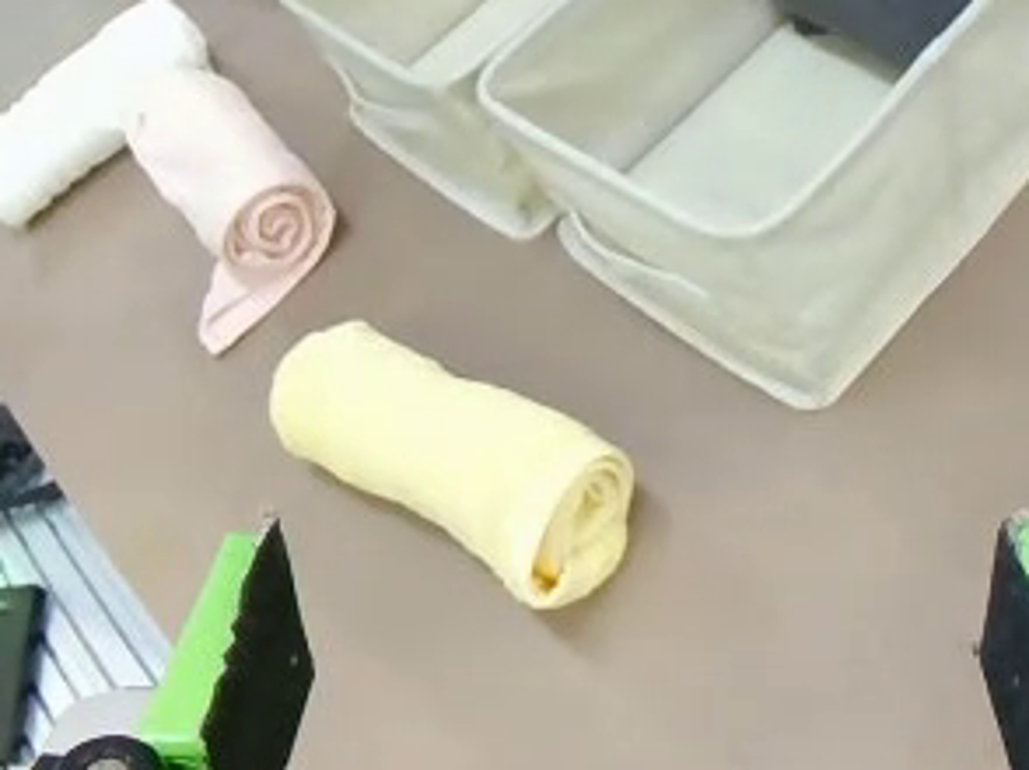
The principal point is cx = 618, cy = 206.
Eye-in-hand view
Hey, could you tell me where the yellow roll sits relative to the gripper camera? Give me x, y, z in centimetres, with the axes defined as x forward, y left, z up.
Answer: [57.4, 3.9, -13.1]
